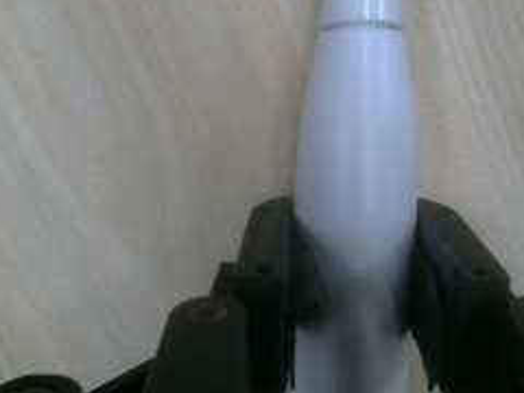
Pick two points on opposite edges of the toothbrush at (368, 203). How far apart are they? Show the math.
True size ≈ 2.1 cm
Edges: (295, 202), (415, 204)
Apparent size = √((415 - 295)² + (204 - 202)²) = 120 px
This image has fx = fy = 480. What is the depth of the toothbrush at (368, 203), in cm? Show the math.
Distance from the camera = focal length × true size / apparent size = 480 × 2.1 / 120 = 8.4 cm
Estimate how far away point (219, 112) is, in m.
0.11
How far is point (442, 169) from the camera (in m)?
0.11
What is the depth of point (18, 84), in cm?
10.5
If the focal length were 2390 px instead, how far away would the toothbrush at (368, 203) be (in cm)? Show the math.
Distance from the camera = focal length × true size / apparent size = 2390 × 2.1 / 120 = 41.8 cm
